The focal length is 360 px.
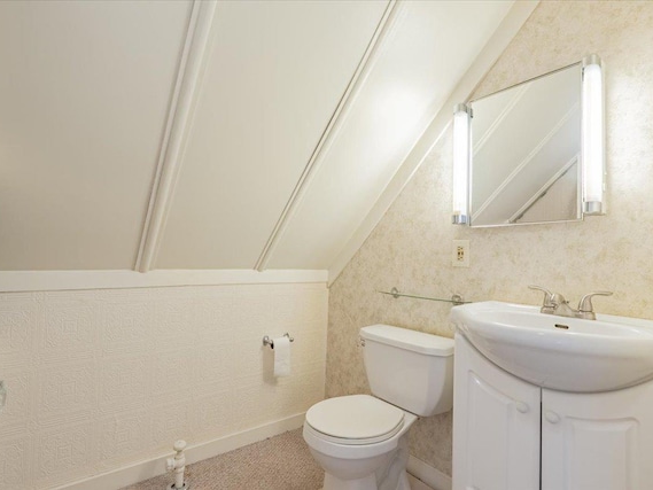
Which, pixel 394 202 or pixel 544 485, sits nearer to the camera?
pixel 544 485

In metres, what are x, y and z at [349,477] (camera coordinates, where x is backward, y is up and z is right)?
(-1.47, -0.94, 0.09)

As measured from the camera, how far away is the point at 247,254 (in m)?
2.06

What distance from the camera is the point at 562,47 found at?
4.89 feet

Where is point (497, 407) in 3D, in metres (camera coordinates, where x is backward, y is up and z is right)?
(-1.21, -0.53, 0.56)

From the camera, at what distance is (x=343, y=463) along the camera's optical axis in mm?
1400

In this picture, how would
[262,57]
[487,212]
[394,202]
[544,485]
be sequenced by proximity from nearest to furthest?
[544,485] < [262,57] < [487,212] < [394,202]

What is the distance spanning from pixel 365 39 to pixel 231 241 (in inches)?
45.1

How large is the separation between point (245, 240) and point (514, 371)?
4.55 feet

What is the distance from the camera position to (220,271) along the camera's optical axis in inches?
79.9

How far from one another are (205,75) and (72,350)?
1.32 metres

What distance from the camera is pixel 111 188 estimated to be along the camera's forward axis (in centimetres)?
144

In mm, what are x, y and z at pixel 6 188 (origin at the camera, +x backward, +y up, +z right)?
(-1275, 203, -1161)

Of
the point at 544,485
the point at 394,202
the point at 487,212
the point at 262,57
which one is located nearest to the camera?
the point at 544,485

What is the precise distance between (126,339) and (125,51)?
1.27 m

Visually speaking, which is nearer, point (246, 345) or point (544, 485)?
point (544, 485)

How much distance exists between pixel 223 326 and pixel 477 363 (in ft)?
4.43

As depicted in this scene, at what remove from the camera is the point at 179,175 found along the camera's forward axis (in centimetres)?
151

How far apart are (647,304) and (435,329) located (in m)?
0.82

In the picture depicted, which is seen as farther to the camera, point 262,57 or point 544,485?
point 262,57

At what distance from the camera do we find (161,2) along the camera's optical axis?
3.58 feet

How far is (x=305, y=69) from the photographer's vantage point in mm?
1433

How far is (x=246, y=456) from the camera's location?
2013 mm
